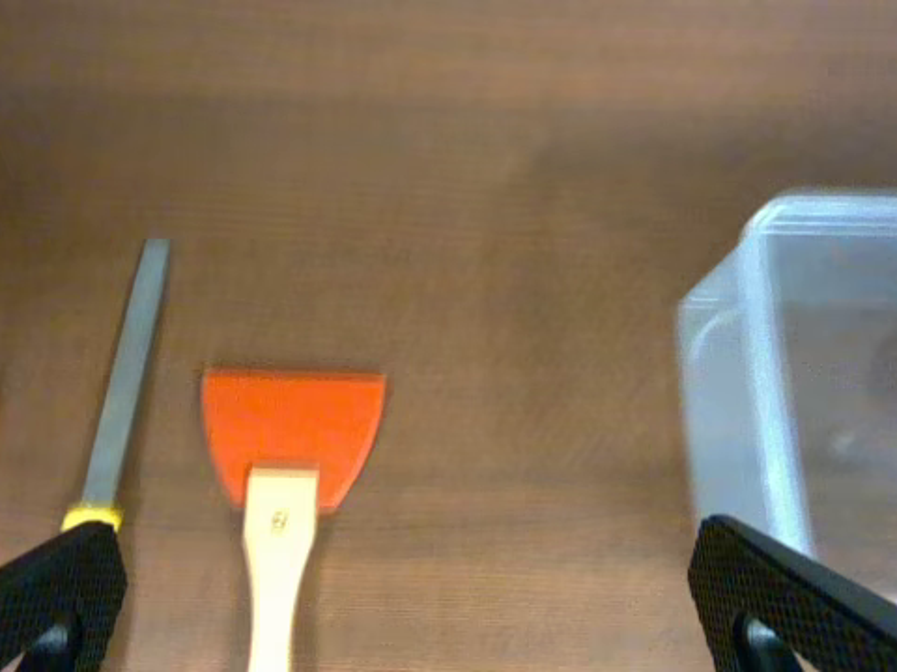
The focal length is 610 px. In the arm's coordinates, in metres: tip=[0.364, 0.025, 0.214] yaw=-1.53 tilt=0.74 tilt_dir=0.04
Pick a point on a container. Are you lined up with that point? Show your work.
Container: at (843, 320)
Going straight down, the gripper lands at: (406, 527)
Error right in the picture: about 0.250 m
Error up in the picture: about 0.114 m
Picture right, in the arm's axes = (cos(yaw), sin(yaw)) = (cos(-1.53), sin(-1.53)) = (0.041, -0.999)
Picture up, in the arm's axes = (-sin(yaw), cos(yaw)) = (0.999, 0.041)
Move = error right * picture right + error up * picture up = 0.250 * (0.041, -0.999) + 0.114 * (0.999, 0.041) = (0.124, -0.245) m
New position = tip + move = (0.364, 0.025) + (0.124, -0.245) = (0.488, -0.220) m
Length of the move = sqrt(0.124^2 + (-0.245)^2) = 0.275 m
Lined up (within 0.02 m)? 0.275 >= 0.02, so no
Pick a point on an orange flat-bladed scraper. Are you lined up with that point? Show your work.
Orange flat-bladed scraper: at (290, 420)
Going straight down, the gripper lands at: (406, 527)
Error right in the picture: about -0.061 m
Error up in the picture: about 0.053 m
Picture right, in the arm's axes = (cos(yaw), sin(yaw)) = (cos(-1.53), sin(-1.53)) = (0.041, -0.999)
Picture up, in the arm's axes = (-sin(yaw), cos(yaw)) = (0.999, 0.041)
Move = error right * picture right + error up * picture up = -0.061 * (0.041, -0.999) + 0.053 * (0.999, 0.041) = (0.050, 0.063) m
New position = tip + move = (0.364, 0.025) + (0.050, 0.063) = (0.414, 0.088) m
Length of the move = sqrt(0.050^2 + 0.063^2) = 0.080 m
Lined up (within 0.02 m)? 0.080 >= 0.02, so no
